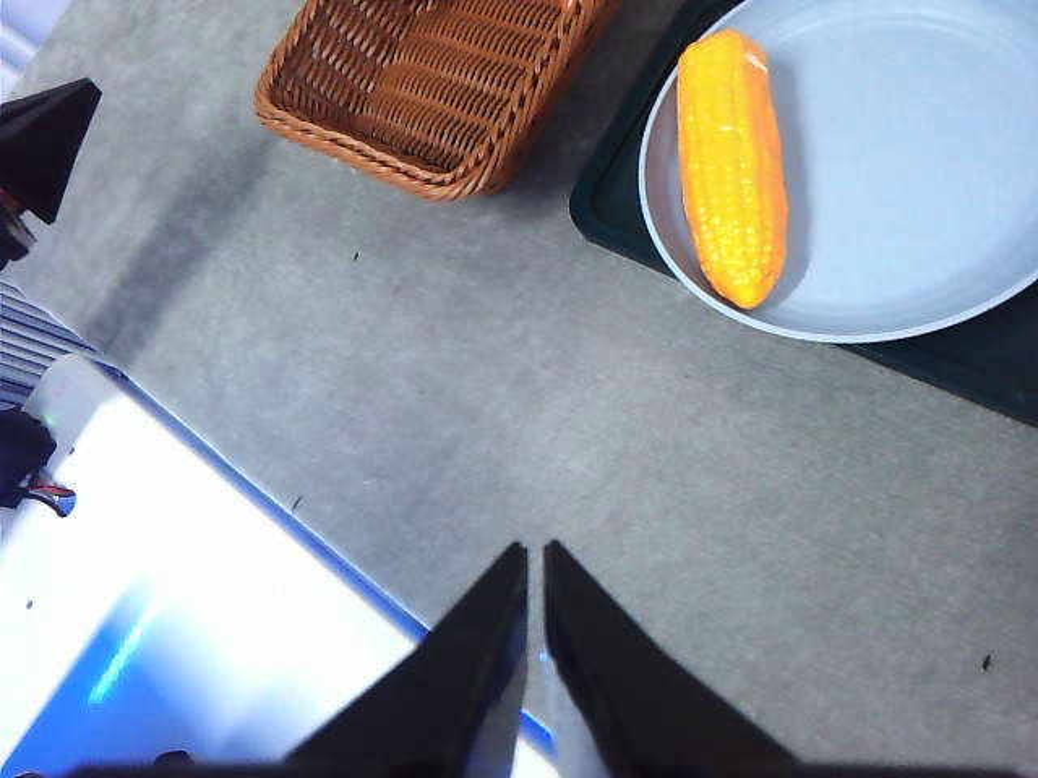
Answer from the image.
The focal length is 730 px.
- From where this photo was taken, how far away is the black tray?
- Estimated at 305 mm.
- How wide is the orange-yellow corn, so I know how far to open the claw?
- It's about 44 mm across.
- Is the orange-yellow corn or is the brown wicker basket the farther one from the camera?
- The brown wicker basket, it's more distant.
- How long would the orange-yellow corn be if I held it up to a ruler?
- 132 mm, roughly.
